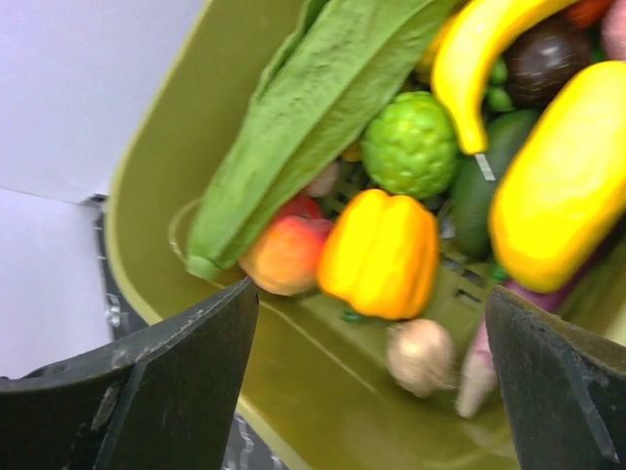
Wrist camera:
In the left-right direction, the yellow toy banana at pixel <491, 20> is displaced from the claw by 6.8 centimetres to the right.
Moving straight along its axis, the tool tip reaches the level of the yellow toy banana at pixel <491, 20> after 17.2 centimetres.
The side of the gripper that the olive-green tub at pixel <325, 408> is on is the left.
